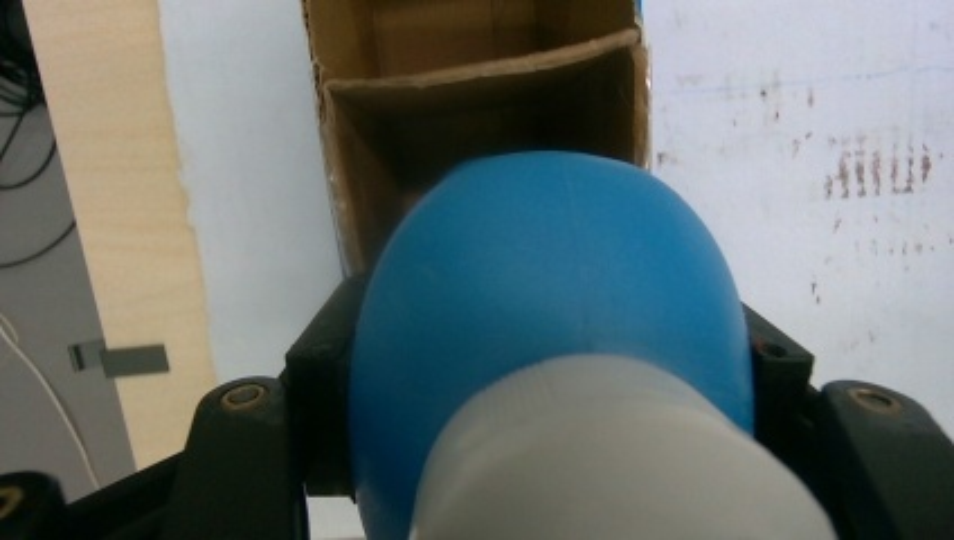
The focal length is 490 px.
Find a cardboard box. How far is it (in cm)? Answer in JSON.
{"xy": [462, 79], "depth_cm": 15.0}
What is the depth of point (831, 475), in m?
0.07
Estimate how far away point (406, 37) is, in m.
0.29
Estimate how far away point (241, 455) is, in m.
0.06
